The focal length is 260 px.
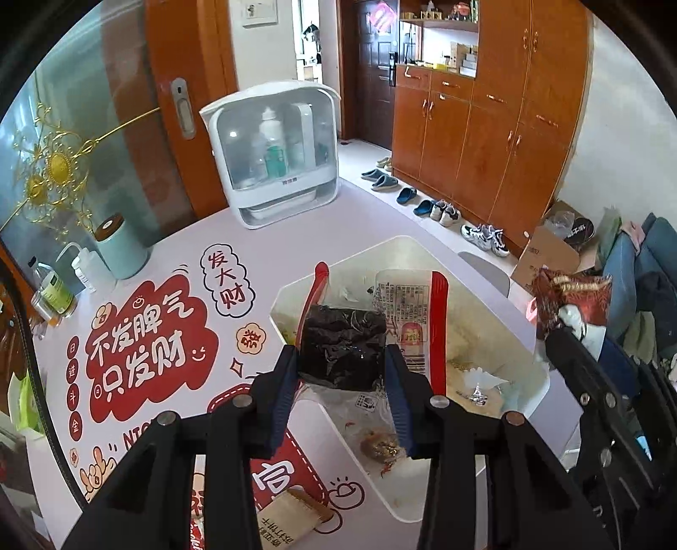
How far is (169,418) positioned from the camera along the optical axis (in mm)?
62

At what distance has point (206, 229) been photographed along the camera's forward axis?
0.575m

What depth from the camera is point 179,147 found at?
0.472 m

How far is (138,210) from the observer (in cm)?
52.4

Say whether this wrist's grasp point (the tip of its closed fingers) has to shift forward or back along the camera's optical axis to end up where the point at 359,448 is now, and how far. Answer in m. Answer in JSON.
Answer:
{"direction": "forward", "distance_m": 0.129}

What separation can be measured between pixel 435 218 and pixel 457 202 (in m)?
0.241

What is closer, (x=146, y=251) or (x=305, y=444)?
(x=305, y=444)

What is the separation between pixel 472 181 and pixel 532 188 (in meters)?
0.455

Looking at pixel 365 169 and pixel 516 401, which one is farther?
pixel 365 169

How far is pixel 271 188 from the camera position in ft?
1.584

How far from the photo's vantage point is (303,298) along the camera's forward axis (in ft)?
1.174

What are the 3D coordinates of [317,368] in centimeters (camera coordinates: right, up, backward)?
(-0.8, -3.5, -10.6)

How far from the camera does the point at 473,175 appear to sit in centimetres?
148.7

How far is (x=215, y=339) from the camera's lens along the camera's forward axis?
38.2 centimetres

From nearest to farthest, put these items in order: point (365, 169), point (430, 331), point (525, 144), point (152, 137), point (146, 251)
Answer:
point (430, 331), point (152, 137), point (146, 251), point (525, 144), point (365, 169)

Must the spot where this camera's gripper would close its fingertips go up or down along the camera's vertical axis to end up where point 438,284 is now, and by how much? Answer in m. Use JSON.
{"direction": "up", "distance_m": 0.036}

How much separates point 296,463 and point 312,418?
65mm

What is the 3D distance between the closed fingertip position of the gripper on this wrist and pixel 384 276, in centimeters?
4.8

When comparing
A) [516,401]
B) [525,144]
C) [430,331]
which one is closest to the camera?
[430,331]

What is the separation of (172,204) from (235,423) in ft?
2.300

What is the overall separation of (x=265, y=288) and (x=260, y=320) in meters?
0.067

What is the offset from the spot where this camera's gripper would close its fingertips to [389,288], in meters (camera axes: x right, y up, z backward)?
(0.027, 0.034, -0.002)

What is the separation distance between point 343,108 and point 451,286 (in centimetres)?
312.1

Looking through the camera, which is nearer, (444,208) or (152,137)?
(152,137)

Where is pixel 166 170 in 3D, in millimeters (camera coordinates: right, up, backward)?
(-425, 289, -498)

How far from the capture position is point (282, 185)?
1.611 ft

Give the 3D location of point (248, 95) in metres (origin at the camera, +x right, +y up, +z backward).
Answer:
(-0.162, 0.351, -0.362)
